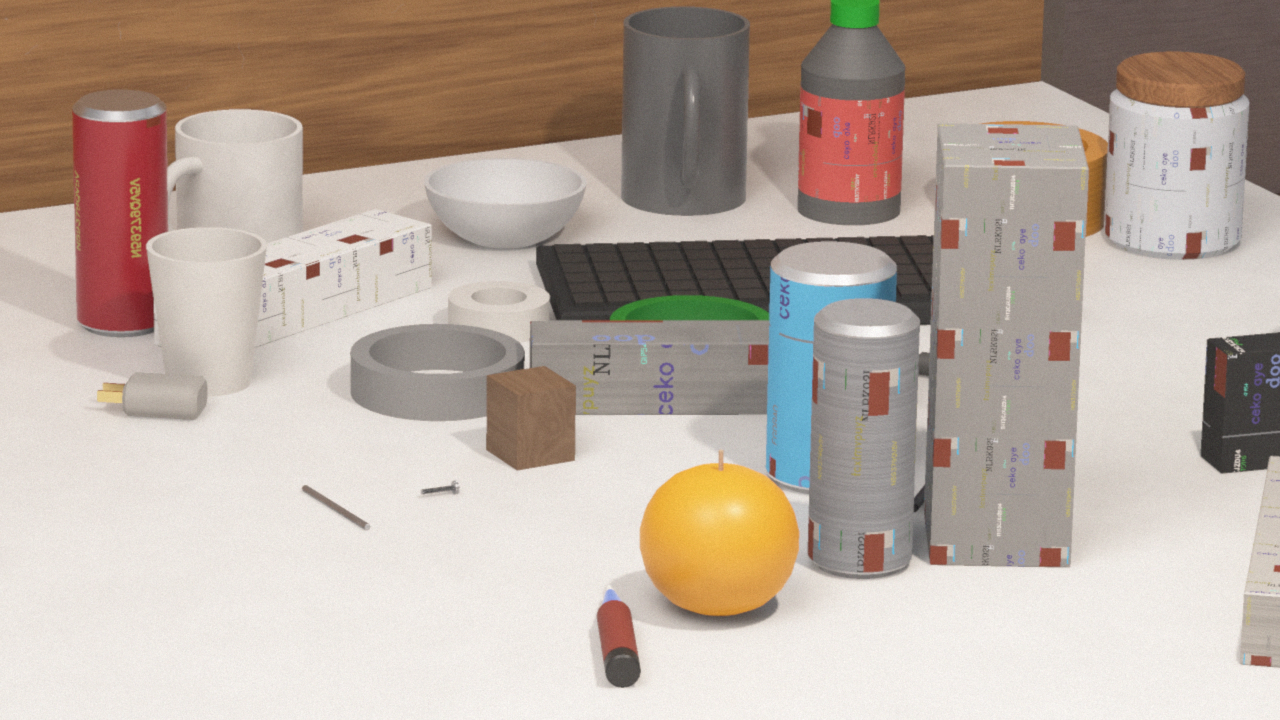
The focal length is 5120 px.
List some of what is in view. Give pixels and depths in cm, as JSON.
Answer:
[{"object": "box", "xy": [1005, 344], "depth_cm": 256.1}, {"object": "bowl", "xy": [505, 199], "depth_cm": 314.1}]

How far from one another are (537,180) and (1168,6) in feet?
7.765

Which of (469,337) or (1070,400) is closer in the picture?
(1070,400)

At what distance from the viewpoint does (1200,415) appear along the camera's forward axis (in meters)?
2.823

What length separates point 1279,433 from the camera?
273.7cm

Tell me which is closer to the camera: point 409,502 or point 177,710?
point 177,710

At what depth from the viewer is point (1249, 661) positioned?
97.55 inches

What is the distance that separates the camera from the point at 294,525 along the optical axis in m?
2.640

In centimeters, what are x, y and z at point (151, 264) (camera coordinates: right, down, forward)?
(-26.8, -5.2, 281.3)

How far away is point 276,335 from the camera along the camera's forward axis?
291.9 cm

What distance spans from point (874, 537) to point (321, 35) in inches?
31.13

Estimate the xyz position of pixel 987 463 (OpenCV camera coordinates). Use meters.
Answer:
(0.175, 0.052, 2.581)

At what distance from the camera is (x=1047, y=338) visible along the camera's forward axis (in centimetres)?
255.9

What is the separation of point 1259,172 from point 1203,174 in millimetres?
2482

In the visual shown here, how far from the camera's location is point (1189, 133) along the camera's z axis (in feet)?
10.035

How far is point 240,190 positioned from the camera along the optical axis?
3021mm

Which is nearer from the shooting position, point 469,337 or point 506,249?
point 469,337

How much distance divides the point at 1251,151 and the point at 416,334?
9.084ft
